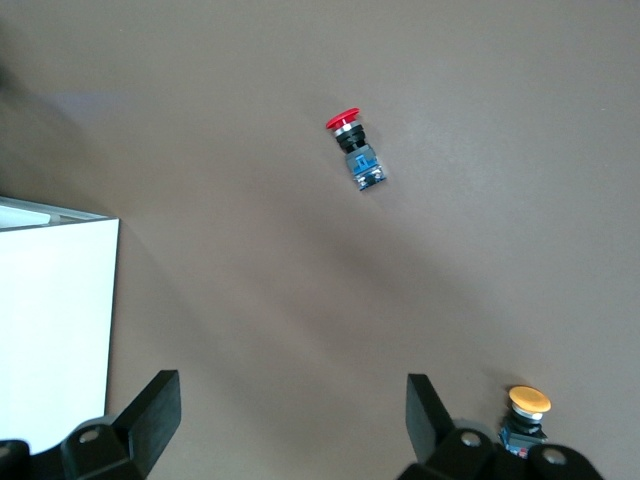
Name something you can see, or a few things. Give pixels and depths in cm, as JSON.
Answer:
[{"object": "orange-yellow-capped button", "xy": [525, 408], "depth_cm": 39.5}, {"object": "red-capped button", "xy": [355, 150], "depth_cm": 38.4}]

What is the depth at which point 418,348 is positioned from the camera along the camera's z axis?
0.437m

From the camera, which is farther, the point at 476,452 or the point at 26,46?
the point at 26,46

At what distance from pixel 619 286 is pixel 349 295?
0.902ft

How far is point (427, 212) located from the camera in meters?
0.412

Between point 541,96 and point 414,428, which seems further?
point 541,96

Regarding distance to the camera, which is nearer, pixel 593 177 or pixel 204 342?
pixel 593 177

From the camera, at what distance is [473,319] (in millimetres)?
420

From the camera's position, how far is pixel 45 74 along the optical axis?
18.87 inches

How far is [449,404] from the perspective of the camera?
44.0cm

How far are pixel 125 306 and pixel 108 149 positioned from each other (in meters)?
0.203

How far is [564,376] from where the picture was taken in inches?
16.13

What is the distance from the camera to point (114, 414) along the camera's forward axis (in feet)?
1.761

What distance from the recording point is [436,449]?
10.6 cm

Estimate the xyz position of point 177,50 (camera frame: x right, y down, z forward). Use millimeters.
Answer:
(-166, -220, 441)

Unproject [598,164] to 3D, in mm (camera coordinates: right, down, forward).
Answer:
(269, -75, 373)

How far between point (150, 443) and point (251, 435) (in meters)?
0.421

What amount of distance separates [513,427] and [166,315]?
1.402ft
